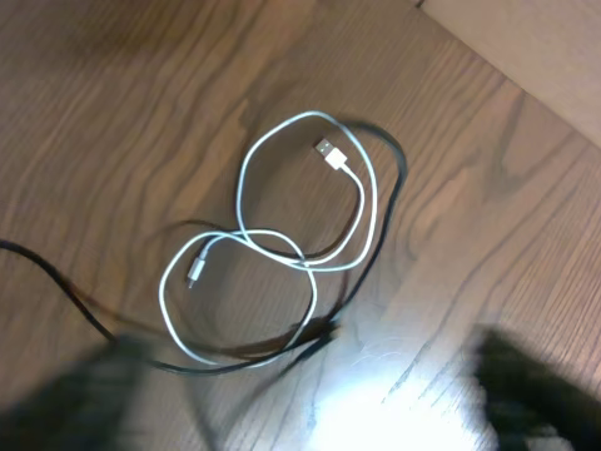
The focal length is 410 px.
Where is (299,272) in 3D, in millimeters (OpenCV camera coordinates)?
(0, 39, 339)

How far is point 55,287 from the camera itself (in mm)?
310

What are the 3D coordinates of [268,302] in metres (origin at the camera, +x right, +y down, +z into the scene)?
(-0.026, 0.063, 0.335)

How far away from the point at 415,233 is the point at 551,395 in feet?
0.959

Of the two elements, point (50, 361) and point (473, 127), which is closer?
point (50, 361)

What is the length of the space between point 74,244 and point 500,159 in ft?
1.208

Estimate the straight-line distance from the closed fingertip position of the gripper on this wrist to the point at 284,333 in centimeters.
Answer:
24.8

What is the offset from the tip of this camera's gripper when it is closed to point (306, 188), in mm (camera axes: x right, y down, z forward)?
(6, -65, 246)

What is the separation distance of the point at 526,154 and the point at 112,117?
1.183ft

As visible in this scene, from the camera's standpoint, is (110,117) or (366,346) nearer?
(110,117)

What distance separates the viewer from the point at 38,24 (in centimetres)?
31.0

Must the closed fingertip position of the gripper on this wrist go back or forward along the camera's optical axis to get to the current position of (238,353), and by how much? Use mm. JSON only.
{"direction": "forward", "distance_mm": 235}

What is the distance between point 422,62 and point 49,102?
1.017 feet

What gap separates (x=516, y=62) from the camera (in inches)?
13.75

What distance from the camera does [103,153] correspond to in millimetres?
316

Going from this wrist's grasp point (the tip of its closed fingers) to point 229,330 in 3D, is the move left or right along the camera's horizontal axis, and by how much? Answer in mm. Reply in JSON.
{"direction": "left", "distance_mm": 56}

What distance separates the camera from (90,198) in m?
0.314

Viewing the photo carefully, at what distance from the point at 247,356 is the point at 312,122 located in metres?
0.201

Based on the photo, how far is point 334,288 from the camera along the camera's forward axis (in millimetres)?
343

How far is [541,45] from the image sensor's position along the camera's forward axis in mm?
322

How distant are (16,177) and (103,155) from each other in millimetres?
65

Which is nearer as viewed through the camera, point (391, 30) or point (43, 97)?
point (43, 97)

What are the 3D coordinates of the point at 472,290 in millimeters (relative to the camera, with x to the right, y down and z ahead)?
(154, 57, 363)

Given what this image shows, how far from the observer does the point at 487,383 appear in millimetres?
85

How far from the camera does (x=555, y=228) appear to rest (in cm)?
37.6
